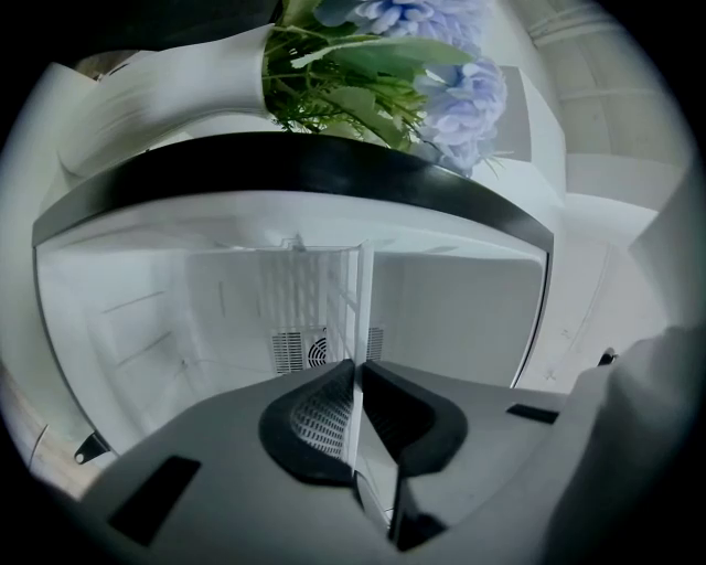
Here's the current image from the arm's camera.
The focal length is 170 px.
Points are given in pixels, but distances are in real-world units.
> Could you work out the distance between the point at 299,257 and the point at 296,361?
17.0 cm.
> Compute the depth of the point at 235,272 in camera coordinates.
21.2 cm.
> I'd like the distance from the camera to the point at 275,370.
24.5 cm.
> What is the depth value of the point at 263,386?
6.8 cm.
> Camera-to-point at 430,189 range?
5.3 cm.
